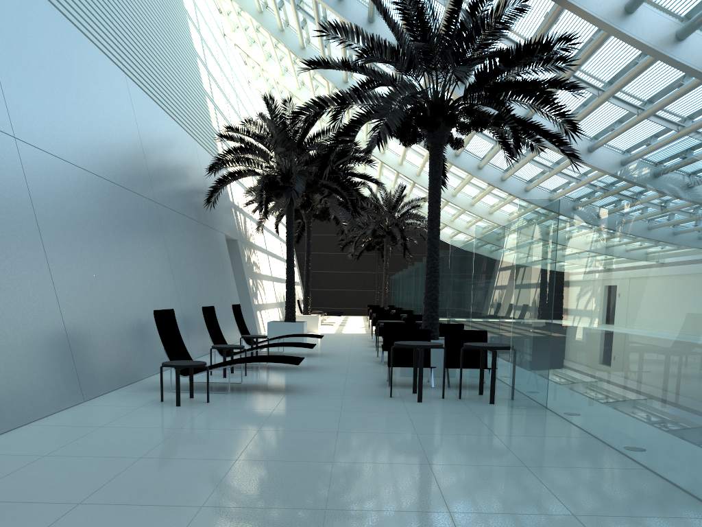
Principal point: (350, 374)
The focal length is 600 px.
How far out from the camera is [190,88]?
696 inches

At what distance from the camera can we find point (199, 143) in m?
17.4

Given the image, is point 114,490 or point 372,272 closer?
point 114,490

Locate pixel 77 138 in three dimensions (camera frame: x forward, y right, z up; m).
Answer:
(8.95, -4.10, 3.53)

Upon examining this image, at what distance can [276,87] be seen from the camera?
30681mm

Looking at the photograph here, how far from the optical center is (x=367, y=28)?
1557 centimetres

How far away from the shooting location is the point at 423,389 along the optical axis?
30.1 ft

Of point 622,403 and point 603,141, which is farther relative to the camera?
point 603,141

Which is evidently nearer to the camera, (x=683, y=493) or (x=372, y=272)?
(x=683, y=493)

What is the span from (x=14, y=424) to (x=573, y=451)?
5.52 meters

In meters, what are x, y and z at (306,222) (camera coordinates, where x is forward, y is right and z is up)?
(22.10, -1.63, 5.62)

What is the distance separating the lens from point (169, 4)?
56.3 ft

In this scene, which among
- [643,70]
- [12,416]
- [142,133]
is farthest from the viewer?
[142,133]

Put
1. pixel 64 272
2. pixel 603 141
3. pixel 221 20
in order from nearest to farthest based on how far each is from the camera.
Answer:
1. pixel 64 272
2. pixel 603 141
3. pixel 221 20

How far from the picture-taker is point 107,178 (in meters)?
9.85

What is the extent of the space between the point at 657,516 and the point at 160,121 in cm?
1344

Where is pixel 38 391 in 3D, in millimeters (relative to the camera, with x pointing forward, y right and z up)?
(6601, -3456, -184)

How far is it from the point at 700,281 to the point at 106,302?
25.1 ft

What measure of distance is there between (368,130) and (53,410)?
2243cm

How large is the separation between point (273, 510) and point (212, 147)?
1771cm

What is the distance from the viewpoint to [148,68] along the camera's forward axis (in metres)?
13.6

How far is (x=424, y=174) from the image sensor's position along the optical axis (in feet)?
91.1

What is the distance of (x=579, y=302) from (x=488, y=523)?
12.5ft
